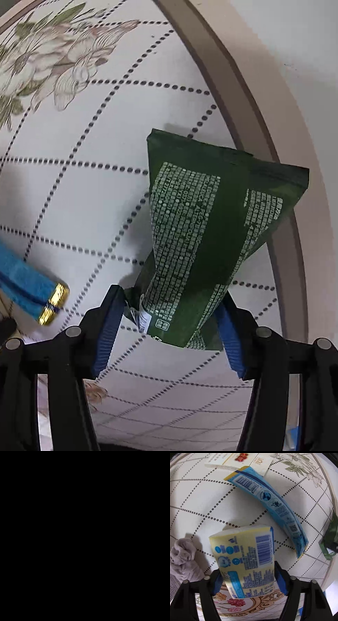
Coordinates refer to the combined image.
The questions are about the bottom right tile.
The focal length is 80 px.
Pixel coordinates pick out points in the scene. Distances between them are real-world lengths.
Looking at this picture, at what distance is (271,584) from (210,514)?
0.420ft

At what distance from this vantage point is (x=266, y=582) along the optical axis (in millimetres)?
85

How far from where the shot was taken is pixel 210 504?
0.09 meters

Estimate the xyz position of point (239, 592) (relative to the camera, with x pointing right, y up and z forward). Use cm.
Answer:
(-1.8, -7.2, 8.4)

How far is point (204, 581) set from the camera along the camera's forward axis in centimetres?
5.8

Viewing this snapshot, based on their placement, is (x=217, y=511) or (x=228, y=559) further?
(x=217, y=511)

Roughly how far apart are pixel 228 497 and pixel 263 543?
0.08 m

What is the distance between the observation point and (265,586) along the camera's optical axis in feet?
0.28

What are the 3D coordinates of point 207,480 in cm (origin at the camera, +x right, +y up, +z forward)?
(-7.0, 9.0, 8.3)

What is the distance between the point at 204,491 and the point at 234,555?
0.10 m

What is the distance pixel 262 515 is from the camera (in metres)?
0.11

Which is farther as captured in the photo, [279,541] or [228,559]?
[279,541]

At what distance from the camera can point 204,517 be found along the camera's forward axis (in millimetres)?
98

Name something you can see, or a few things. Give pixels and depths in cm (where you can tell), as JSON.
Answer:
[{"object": "crumpled grey cloth", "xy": [182, 560], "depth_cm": 8.3}, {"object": "yellow tissue pack", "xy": [247, 556], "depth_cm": 7.6}, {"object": "long blue pack", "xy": [269, 504]}, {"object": "patterned tablecloth", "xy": [199, 495], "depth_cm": 8.7}, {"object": "white box", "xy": [238, 460]}]

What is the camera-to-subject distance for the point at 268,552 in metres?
0.08

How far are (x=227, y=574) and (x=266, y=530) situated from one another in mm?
64

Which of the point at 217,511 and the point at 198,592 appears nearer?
the point at 198,592

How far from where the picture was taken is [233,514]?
0.343 feet
